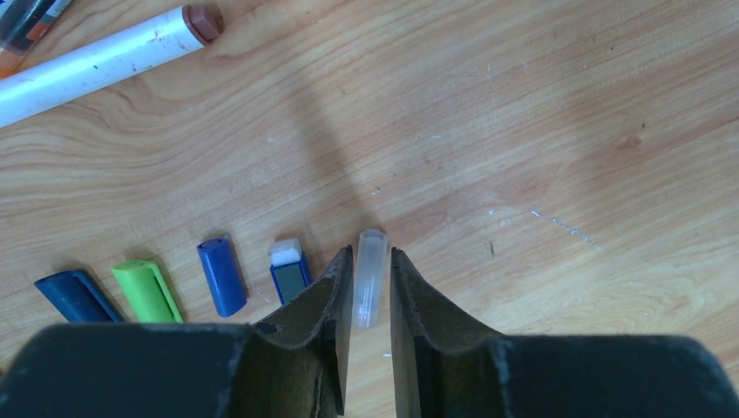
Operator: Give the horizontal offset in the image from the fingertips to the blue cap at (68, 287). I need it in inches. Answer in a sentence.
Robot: The side-to-side move that centers the gripper on the blue cap at (68, 287) is 4.7 in to the left.
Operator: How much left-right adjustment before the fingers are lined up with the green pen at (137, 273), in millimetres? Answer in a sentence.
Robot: Lining my fingers up with the green pen at (137, 273) takes a sideways move of 91 mm to the left.
